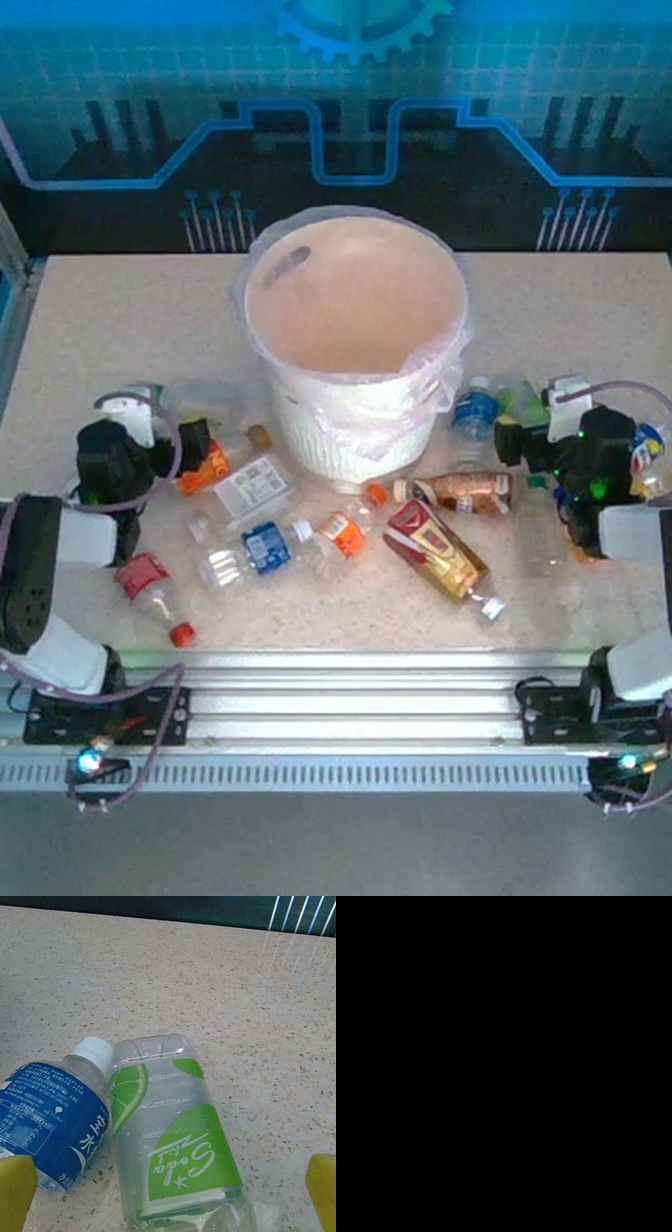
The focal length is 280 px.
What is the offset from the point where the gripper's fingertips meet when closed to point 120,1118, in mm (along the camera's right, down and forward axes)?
(-25, -8, 43)

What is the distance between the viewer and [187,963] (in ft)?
1.091

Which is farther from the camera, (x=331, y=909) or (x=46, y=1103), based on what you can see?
(x=331, y=909)

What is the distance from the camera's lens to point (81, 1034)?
250 millimetres

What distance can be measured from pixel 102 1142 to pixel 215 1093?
90mm

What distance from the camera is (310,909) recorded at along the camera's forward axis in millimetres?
369

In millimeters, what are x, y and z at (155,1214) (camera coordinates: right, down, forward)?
(-5, 58, 105)

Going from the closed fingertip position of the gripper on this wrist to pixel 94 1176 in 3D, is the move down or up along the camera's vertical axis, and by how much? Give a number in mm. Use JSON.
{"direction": "down", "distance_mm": 34}

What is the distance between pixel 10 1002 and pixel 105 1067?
0.177m

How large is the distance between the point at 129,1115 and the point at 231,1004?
0.190 meters

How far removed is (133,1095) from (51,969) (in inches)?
9.96

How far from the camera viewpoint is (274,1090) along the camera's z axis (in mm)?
212

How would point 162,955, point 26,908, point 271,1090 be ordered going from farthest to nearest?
point 26,908, point 162,955, point 271,1090

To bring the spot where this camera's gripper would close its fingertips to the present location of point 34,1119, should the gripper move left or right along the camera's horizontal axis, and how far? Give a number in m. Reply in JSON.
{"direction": "left", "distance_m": 0.063}

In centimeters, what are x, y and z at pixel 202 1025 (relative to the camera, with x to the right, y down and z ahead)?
(3.2, -3.6, 25.9)

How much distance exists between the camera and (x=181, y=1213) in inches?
4.12

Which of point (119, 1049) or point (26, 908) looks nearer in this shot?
point (119, 1049)

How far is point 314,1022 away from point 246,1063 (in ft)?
0.305

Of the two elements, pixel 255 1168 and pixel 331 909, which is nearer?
pixel 255 1168

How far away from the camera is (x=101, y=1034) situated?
25.0 cm

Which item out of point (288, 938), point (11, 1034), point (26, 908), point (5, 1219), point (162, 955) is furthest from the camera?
point (26, 908)

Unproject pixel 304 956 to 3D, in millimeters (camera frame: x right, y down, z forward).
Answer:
(173, -136, 346)

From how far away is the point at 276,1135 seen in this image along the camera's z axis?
0.187 metres

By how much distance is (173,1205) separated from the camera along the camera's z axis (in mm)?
106

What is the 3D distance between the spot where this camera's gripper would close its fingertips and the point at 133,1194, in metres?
0.032

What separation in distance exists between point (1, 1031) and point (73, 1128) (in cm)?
17.1

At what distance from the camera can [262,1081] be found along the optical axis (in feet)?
0.712
